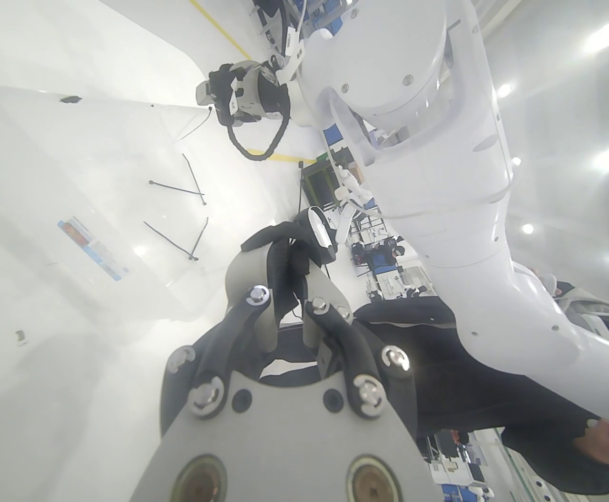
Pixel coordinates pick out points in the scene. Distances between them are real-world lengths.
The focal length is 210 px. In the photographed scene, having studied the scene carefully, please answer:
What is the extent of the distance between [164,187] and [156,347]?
23.2 centimetres

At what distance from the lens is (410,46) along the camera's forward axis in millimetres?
138

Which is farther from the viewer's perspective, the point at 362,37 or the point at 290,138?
the point at 290,138

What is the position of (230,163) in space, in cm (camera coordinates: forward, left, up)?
(52.4, 15.3, 21.1)

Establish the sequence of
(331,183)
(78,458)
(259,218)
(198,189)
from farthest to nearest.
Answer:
1. (331,183)
2. (259,218)
3. (198,189)
4. (78,458)

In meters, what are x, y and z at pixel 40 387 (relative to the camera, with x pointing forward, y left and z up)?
(0.168, 0.200, -0.109)

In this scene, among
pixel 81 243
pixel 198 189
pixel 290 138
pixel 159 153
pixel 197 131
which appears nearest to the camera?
pixel 81 243

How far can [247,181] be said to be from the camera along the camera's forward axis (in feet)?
1.86

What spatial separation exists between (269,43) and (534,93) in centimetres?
552.3

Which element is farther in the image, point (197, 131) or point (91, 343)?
point (197, 131)

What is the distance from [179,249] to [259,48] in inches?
178.86

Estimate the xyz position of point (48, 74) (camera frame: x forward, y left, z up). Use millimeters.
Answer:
(242, 279, 200)

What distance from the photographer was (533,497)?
2683 millimetres

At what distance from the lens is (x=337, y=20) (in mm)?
4854

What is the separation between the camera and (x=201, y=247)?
35.9 centimetres

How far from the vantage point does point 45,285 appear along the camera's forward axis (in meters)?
0.19

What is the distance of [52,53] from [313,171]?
3.16 meters

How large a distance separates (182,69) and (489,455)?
5308 mm

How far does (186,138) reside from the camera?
1.350 ft

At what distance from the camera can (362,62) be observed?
15.5 cm

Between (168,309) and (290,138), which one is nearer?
(168,309)

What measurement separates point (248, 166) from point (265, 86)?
39.5 cm

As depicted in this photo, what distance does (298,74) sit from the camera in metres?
0.18
